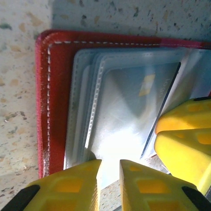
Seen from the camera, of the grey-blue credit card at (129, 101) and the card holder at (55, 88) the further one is the grey-blue credit card.
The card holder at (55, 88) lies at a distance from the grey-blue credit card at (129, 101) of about 0.04 m.
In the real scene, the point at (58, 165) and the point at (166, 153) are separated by 0.06 m, point to point.
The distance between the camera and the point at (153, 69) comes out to 0.08 m.
